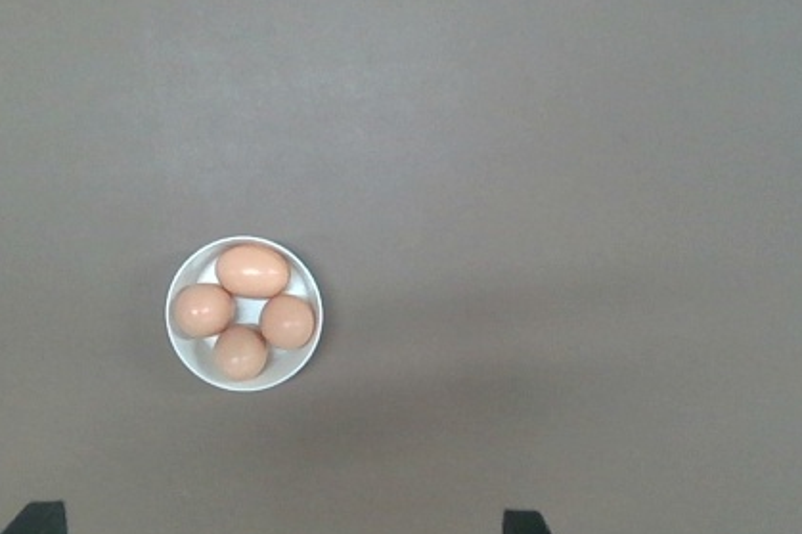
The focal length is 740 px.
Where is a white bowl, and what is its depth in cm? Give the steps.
Pixel: (196, 270)
Edge pixels: (208, 244), (278, 383)
Apparent size = sqrt((278 - 208)**2 + (383 - 244)**2) = 156 px
Real size ~ 12.1 cm
Depth = focal length * real size / apparent size = 740 * 12.1 / 156 = 57.4 cm
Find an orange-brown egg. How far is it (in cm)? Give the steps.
Pixel: (240, 349)
Edge pixels: (228, 328), (252, 376)
Apparent size = sqrt((252 - 228)**2 + (376 - 328)**2) = 54 px
Real size ~ 4.1 cm
Depth = focal length * real size / apparent size = 740 * 4.1 / 54 = 56.2 cm
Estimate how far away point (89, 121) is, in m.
0.596
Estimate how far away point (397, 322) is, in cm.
60.9
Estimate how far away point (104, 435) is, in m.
0.621
